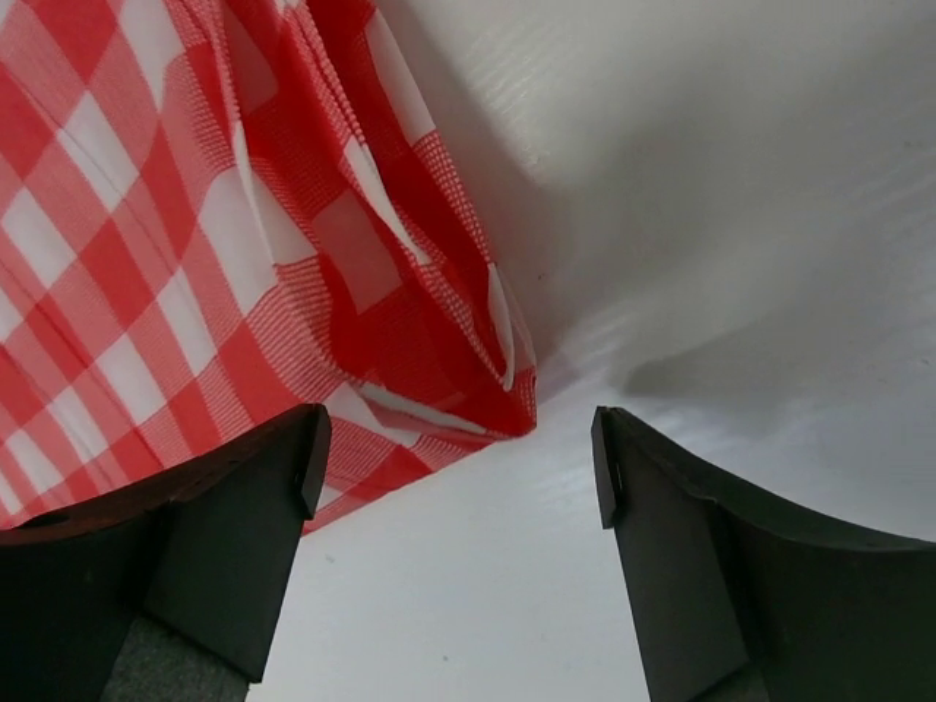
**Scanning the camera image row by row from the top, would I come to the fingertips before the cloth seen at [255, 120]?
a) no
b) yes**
a) no

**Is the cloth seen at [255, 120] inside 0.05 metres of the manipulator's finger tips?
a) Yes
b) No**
b) No

